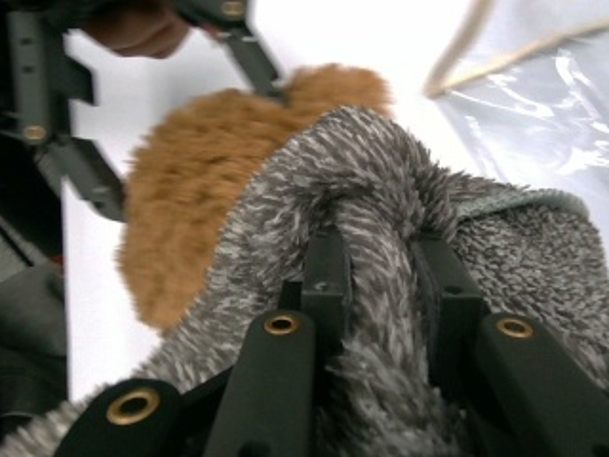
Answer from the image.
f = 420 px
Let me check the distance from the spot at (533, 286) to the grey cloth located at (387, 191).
about 4.1 cm
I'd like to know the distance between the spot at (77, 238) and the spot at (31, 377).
about 11.5 cm
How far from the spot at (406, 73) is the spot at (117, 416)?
about 30.3 cm
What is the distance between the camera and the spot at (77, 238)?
about 28.0 cm
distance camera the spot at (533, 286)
about 9.3 cm
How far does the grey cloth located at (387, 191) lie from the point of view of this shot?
about 9.4 cm
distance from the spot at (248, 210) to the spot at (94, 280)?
about 20.4 cm
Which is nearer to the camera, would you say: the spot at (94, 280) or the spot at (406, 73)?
the spot at (94, 280)
